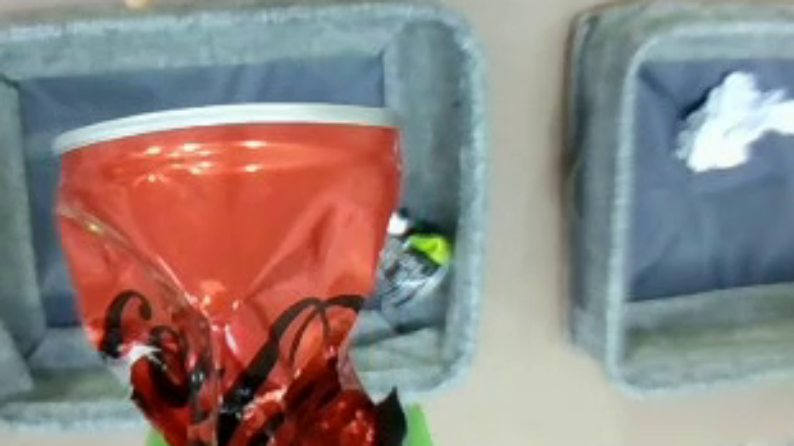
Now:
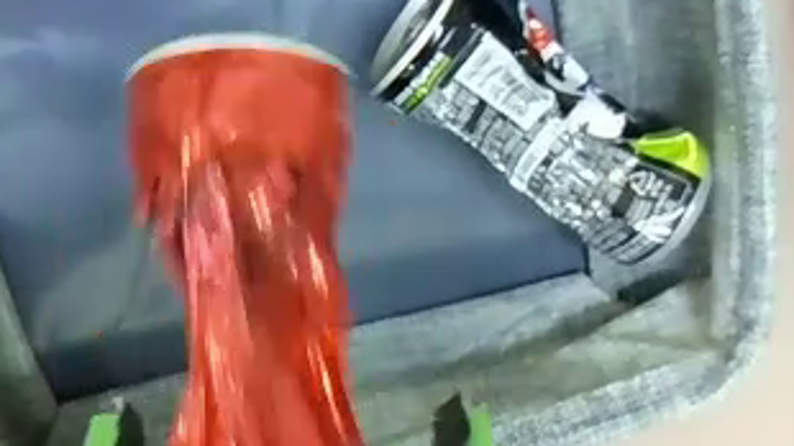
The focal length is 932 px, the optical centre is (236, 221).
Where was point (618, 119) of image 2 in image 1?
[403, 223]
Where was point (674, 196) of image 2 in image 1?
[423, 271]
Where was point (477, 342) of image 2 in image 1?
hidden
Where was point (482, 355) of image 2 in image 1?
hidden
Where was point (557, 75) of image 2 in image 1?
hidden
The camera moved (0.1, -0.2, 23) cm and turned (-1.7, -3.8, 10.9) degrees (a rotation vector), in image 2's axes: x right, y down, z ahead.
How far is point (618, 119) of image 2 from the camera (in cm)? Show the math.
In image 1: (403, 223)
Lens distortion: too large to triangulate
Depth ≈ 28.0 cm
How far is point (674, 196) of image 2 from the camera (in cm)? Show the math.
In image 1: (423, 271)
Lens distortion: too large to triangulate
Depth ≈ 27.3 cm
